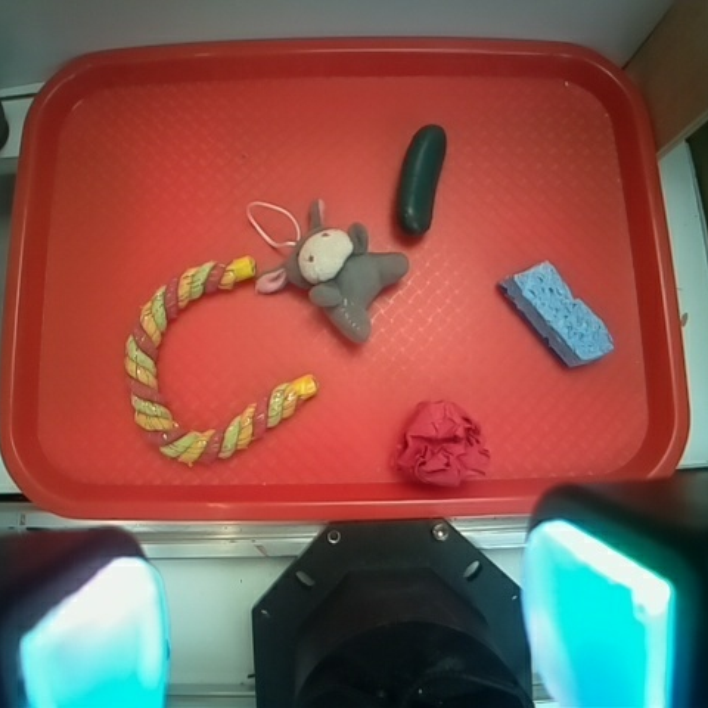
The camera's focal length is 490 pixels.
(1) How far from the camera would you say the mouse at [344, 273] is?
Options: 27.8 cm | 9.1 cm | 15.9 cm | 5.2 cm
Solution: 27.8 cm
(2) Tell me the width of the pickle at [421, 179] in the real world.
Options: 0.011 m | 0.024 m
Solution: 0.024 m
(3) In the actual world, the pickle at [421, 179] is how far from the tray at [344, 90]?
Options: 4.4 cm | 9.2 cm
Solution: 9.2 cm
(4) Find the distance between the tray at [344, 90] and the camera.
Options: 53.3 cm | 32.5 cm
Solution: 32.5 cm
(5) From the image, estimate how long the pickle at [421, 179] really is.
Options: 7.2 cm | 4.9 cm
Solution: 7.2 cm
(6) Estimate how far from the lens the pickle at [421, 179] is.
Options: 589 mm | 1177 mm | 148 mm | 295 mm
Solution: 295 mm
